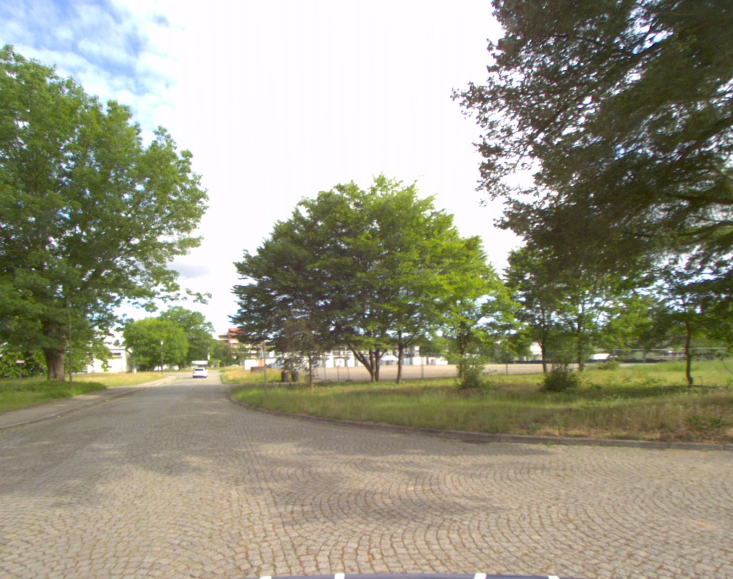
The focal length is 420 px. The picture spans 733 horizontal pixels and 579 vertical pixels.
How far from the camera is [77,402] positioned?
18825 mm

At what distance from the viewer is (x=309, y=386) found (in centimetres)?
2299

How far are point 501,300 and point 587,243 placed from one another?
16.8 m

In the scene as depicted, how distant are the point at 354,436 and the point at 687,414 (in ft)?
23.2

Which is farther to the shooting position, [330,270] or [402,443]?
[330,270]

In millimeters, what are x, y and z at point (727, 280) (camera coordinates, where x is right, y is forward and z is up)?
(7098, 8925, 93)

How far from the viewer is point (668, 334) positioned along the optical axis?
51.6ft

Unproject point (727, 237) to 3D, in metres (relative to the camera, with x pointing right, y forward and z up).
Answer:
(11.89, 15.23, 1.57)

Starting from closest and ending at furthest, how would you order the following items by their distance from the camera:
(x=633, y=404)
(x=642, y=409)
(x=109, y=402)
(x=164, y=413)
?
1. (x=642, y=409)
2. (x=633, y=404)
3. (x=164, y=413)
4. (x=109, y=402)

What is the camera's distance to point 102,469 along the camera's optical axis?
6195 millimetres

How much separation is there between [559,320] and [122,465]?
30.0 metres

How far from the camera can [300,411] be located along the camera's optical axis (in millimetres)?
13055

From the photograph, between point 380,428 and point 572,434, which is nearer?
point 572,434

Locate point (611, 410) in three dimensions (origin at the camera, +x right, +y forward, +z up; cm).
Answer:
(614, 1058, -308)

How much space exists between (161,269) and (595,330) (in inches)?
1098

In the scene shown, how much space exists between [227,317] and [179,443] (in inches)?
648

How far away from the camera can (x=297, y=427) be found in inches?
432

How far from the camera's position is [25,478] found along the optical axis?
566 centimetres

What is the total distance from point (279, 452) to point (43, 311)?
17066 mm

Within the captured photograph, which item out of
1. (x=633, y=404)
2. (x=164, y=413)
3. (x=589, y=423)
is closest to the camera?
(x=589, y=423)

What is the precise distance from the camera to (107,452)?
7.47 m

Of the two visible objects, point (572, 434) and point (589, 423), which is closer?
point (572, 434)

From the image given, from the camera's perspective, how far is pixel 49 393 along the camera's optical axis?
20.2m
